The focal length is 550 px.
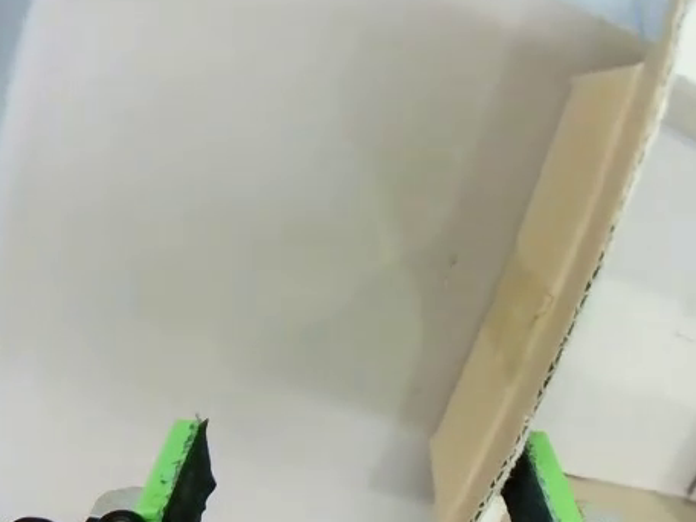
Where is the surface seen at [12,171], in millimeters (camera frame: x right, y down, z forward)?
(-233, -67, 336)

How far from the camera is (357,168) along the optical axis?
321 mm

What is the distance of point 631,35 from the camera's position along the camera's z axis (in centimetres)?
28.9

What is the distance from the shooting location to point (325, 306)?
1.124 ft

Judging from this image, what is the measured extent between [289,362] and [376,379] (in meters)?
0.057

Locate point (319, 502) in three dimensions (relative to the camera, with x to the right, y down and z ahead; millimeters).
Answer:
(-20, 177, 379)

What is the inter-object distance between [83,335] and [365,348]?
199 mm

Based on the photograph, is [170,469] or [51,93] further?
[51,93]

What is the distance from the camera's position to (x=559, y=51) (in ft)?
0.970

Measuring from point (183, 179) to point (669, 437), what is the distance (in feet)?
1.254

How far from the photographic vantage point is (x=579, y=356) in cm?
33.7

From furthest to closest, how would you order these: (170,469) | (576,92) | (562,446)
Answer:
(562,446)
(576,92)
(170,469)

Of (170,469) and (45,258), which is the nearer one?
(170,469)

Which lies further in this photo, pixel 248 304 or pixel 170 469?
pixel 248 304

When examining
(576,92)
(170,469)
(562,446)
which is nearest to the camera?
(170,469)

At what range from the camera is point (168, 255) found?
1.121 ft

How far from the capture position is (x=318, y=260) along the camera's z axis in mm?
336

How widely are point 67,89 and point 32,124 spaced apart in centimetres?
3.7

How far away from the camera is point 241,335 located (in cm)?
35.0

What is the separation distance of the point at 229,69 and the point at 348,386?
21.3cm

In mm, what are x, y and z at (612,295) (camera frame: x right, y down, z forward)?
(169, 20, 326)

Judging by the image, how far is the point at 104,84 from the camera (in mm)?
319

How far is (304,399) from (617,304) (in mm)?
215
